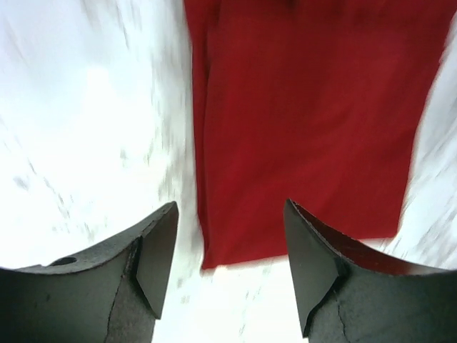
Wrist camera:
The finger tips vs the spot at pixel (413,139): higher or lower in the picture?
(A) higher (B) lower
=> B
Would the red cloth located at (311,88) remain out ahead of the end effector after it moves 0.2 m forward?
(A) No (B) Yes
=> A
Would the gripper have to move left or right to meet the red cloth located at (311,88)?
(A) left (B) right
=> B
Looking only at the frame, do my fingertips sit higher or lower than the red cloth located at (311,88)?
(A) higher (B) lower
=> B
